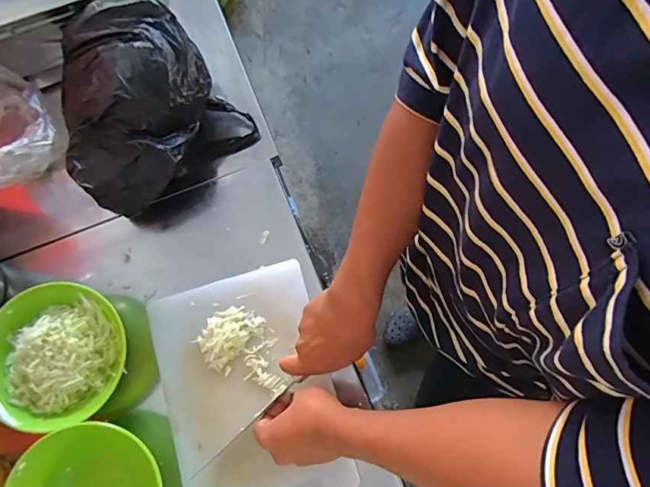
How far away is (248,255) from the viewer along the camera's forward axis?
61.9cm

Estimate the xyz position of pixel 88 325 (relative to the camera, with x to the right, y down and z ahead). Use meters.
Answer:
(-0.283, 0.102, 0.569)

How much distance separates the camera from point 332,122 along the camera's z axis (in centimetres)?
150.9

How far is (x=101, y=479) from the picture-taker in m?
0.543

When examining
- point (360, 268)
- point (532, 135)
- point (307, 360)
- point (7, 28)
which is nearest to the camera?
point (532, 135)

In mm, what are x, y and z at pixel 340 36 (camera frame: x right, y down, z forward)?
(65, -725, 1593)

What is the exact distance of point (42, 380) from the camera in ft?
1.811

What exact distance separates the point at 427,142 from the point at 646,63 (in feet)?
0.733

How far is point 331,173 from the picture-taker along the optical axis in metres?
1.472

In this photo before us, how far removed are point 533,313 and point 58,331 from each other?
0.537 meters

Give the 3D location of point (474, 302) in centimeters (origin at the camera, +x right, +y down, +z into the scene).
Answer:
(13.8, 5.5, 38.7)

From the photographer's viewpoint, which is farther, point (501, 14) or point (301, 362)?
point (301, 362)

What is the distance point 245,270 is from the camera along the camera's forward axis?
2.011 feet

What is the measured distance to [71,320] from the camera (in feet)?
1.863

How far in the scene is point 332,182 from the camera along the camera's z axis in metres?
1.467

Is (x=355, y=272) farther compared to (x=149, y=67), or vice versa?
(x=149, y=67)

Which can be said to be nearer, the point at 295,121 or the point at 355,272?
the point at 355,272

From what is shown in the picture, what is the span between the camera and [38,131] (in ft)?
1.975

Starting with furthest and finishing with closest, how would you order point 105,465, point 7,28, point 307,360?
point 7,28, point 105,465, point 307,360

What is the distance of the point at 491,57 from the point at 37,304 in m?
0.582

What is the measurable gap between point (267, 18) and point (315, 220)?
0.758 m

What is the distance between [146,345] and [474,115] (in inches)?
21.22

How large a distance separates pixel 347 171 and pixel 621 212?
1300mm
